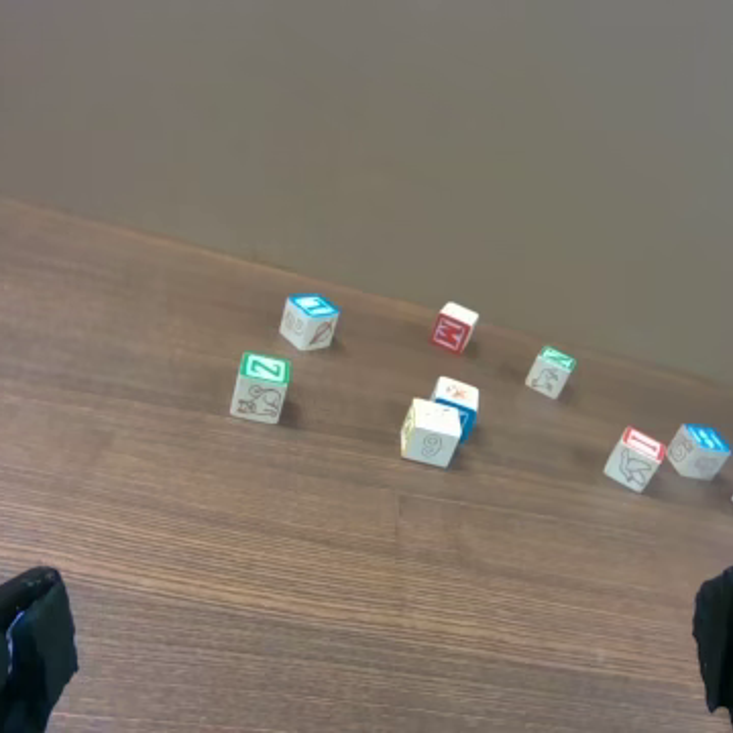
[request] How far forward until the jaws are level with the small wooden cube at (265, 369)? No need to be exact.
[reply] 29 centimeters
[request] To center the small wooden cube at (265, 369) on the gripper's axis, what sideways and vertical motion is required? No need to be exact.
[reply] Left by 8 centimeters; down by 10 centimeters
